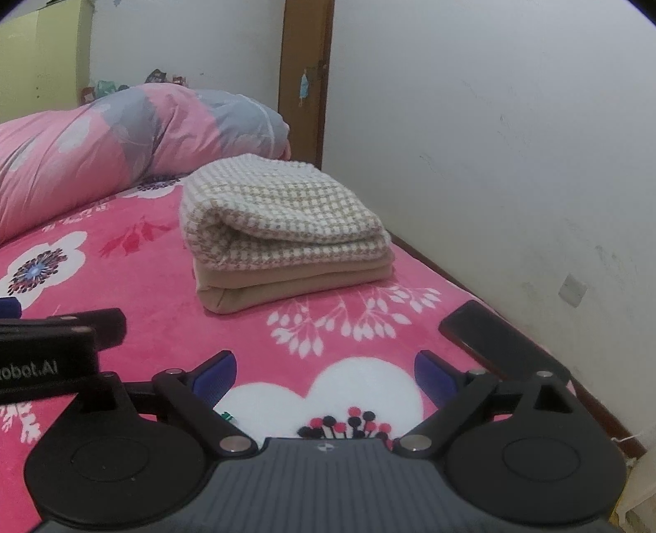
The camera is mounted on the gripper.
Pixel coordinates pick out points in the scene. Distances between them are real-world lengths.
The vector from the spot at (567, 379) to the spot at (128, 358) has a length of 450 millimeters.
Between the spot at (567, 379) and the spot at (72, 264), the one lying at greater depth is the spot at (72, 264).
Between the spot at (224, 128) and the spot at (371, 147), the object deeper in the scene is the spot at (371, 147).
